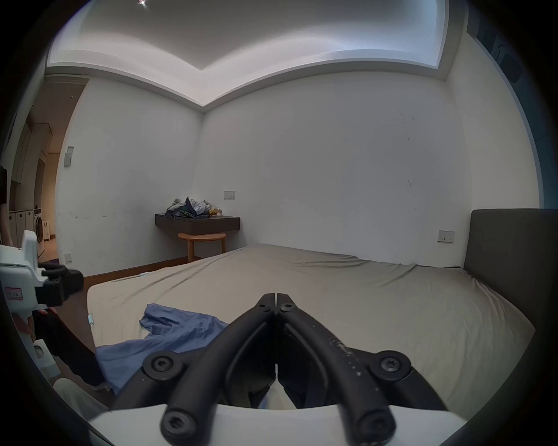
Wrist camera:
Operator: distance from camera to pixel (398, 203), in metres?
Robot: Depth: 1.078 m.
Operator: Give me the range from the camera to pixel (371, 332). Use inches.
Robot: Its depth is about 16.0 in.
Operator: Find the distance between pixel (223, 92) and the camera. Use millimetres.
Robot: Somewhere near 1707 mm.
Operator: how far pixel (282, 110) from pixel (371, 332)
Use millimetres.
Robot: About 1892 mm apart.
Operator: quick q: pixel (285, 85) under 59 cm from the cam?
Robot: no
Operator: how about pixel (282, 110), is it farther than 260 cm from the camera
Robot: no
